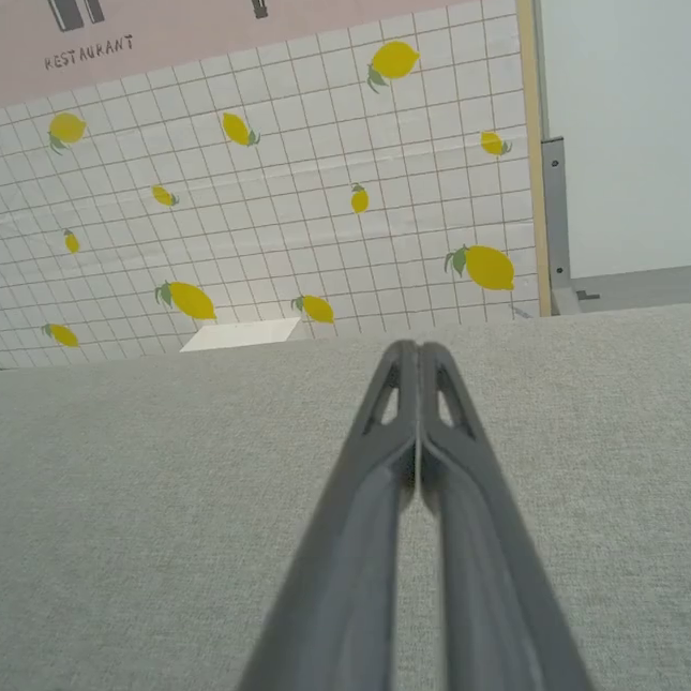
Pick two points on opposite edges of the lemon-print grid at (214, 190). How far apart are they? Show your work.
True span ≈ 47.1 cm
Edges: (189, 64), (240, 319)
Span in the image = √((240 - 189)² + (319 - 64)²) = 260 px
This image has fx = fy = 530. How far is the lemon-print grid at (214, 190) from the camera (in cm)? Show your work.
Distance = focal length · true span / span in the image = 530 · 47.1 / 260 = 96.0 cm
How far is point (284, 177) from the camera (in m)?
0.917
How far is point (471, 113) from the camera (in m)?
0.826
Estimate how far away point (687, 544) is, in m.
0.221
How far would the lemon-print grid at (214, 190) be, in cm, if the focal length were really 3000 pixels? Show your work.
Distance = focal length · true span / span in the image = 3000 · 47.1 / 260 = 543.5 cm
